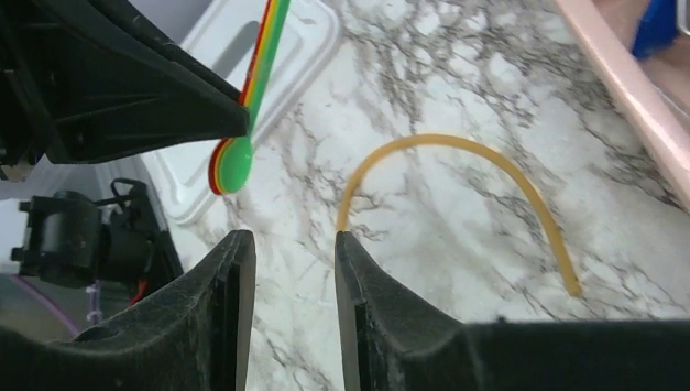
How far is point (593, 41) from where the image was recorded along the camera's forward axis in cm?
19.9

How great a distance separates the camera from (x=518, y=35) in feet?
1.228

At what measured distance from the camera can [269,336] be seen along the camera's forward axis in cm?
43.5

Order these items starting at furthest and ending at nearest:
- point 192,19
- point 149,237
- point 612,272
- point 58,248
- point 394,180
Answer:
1. point 192,19
2. point 149,237
3. point 58,248
4. point 394,180
5. point 612,272

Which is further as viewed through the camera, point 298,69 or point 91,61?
point 298,69

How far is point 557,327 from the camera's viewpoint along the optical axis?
3.5 cm

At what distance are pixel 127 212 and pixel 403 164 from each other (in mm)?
375

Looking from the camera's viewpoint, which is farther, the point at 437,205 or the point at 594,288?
the point at 437,205

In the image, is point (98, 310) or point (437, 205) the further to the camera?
point (98, 310)

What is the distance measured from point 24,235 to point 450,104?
0.401 m

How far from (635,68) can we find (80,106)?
219 mm

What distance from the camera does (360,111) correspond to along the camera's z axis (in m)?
0.439

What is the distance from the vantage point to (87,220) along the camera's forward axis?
0.462 meters

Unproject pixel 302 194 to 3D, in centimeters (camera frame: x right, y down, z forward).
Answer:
(-4.2, -0.1, 45.4)

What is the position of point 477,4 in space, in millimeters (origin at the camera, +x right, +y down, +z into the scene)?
(110, -159, 401)

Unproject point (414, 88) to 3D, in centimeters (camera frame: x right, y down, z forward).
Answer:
(5.9, -9.2, 41.5)

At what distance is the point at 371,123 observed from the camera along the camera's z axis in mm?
430

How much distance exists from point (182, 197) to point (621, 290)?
42.5cm

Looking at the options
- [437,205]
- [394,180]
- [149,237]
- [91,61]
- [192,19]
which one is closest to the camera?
[91,61]

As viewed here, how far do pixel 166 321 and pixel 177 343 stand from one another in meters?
0.011

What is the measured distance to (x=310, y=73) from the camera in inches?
18.71

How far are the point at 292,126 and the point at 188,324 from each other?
41.8 cm

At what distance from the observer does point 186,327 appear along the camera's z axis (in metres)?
0.075
